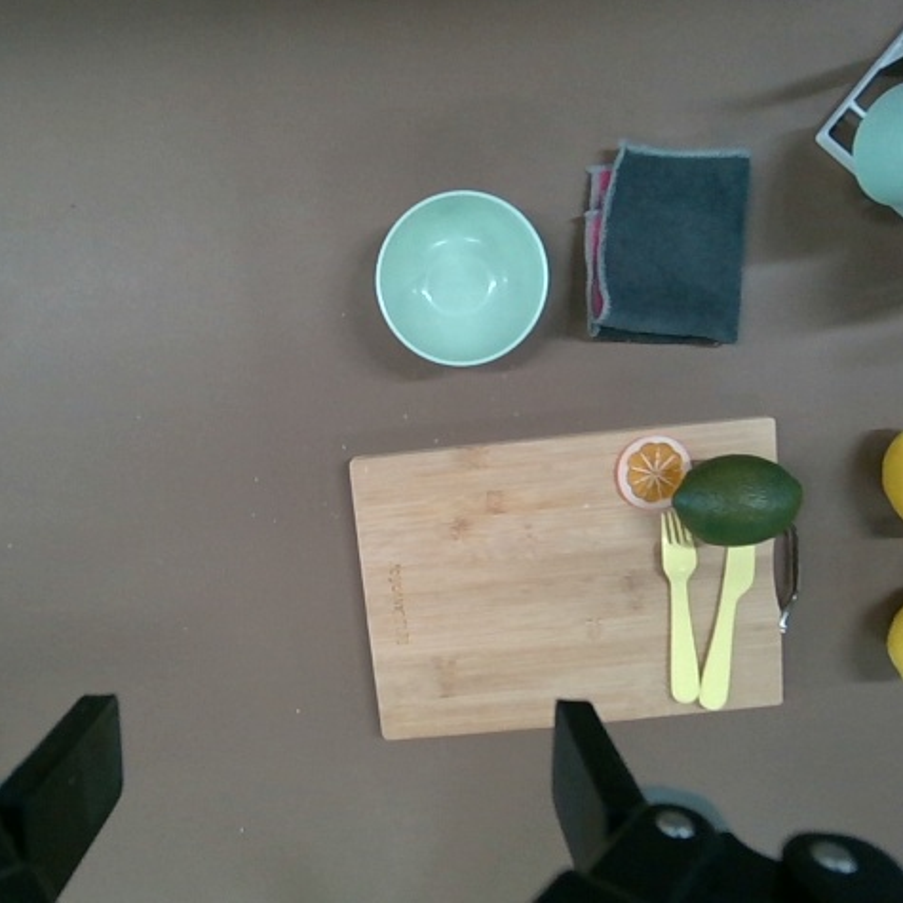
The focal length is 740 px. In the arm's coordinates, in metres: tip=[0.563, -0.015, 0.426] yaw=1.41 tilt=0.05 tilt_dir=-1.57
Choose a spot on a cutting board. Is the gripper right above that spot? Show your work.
Cutting board: pixel (516, 584)
Where the gripper would land: (398, 460)
Offset right in the image ≈ 0.091 m
Offset up in the image ≈ -0.101 m
Image right, in the arm's axes = (cos(yaw), sin(yaw)) = (cos(1.41), sin(1.41)) = (0.160, 0.987)
Image up, in the arm's axes = (-sin(yaw), cos(yaw)) = (-0.987, 0.160)
Move = offset right · image right + offset up · image up = 0.091 · (0.160, 0.987) + (-0.101) · (-0.987, 0.160) = (0.114, 0.074) m
New position = tip + move = (0.563, -0.015) + (0.114, 0.074) = (0.677, 0.059) m
Length of the move = √(0.114² + 0.074²) = 0.136 m
Lined up (within 0.02 m)? 0.136 ≥ 0.02, so no
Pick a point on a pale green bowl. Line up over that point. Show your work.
Pale green bowl: pixel (461, 270)
Where the gripper would land: (398, 460)
Offset right in the image ≈ 0.049 m
Offset up in the image ≈ 0.144 m
Image right, in the arm's axes = (cos(yaw), sin(yaw)) = (cos(1.41), sin(1.41)) = (0.160, 0.987)
Image up, in the arm's axes = (-sin(yaw), cos(yaw)) = (-0.987, 0.160)
Move = offset right · image right + offset up · image up = 0.049 · (0.160, 0.987) + 0.144 · (-0.987, 0.160) = (-0.134, 0.071) m
New position = tip + move = (0.563, -0.015) + (-0.134, 0.071) = (0.429, 0.056) m
Length of the move = √((-0.134)² + 0.071²) = 0.152 m
Already lined up (within 0.02 m)? 0.152 ≥ 0.02, so no
